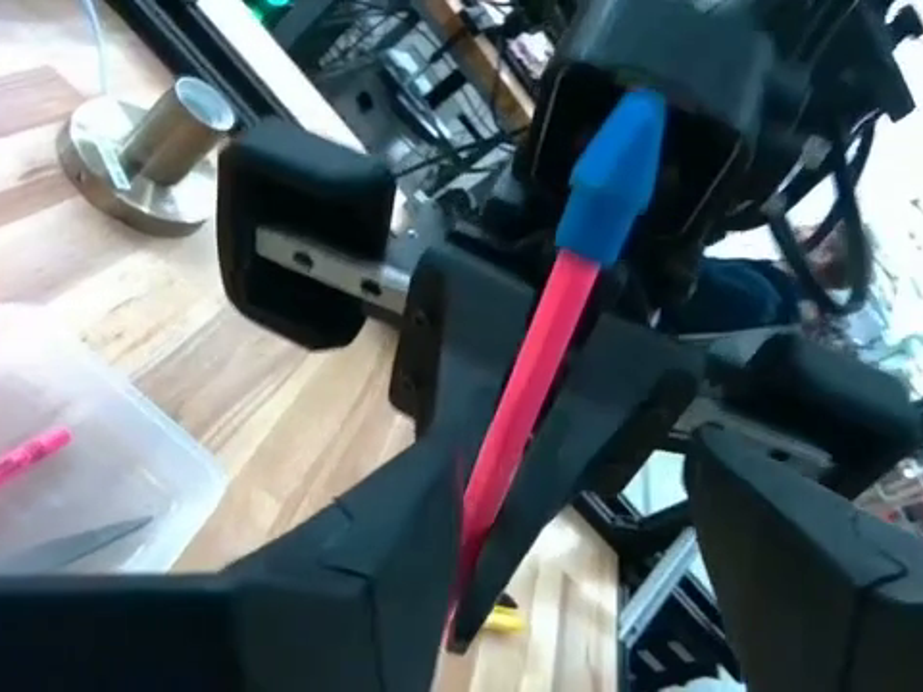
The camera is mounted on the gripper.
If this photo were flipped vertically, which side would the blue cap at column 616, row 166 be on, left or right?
right
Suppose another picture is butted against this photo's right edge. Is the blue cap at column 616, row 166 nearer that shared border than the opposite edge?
yes
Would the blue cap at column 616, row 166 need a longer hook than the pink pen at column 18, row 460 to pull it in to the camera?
no
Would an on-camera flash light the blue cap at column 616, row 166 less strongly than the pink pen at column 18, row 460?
no
